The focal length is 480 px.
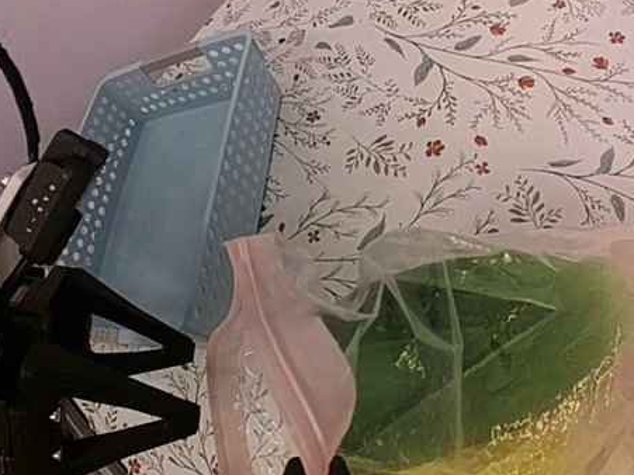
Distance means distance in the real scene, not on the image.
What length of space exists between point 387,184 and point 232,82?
20.5 cm

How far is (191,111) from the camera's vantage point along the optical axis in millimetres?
524

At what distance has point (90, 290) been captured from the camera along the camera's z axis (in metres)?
0.229

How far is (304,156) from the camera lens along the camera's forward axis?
43.6cm

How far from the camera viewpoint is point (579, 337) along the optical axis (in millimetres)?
228

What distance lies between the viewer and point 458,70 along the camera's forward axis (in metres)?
0.410

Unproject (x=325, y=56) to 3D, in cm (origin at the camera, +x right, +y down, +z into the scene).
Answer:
(0.9, -19.1, 48.3)

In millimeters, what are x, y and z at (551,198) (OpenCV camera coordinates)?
(176, -28, 330)

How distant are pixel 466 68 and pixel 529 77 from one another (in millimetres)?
60

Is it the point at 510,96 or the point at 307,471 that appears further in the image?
the point at 510,96

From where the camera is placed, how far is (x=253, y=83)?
16.40 inches

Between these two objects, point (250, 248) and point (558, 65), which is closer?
point (250, 248)

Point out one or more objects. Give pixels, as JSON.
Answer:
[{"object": "crinkly zip-top bag", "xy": [269, 360]}]

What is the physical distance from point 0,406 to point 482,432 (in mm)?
220

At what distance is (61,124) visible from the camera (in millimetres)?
558

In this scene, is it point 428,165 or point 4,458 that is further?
point 428,165

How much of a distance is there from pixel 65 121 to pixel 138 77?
0.161 m

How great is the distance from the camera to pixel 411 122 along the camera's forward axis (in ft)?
1.333
